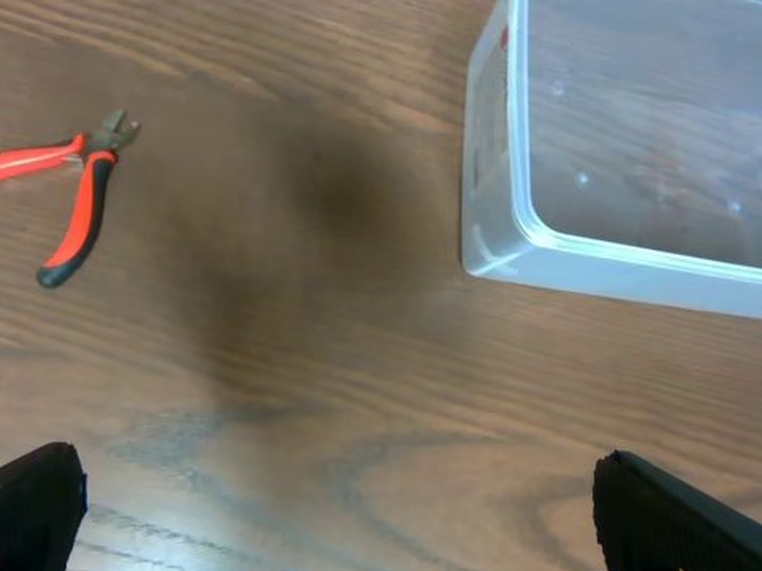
side shift to align with the red pliers (cm) = left: 14.1
the container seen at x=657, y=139 ahead of fingertips along the tool axis (cm) = 31.3
the container left/right of gripper = right
Own-frame vertical TCP shift toward the red pliers = up
wrist-cam vertical offset from the gripper axis to the container (cm) = up: 0.6
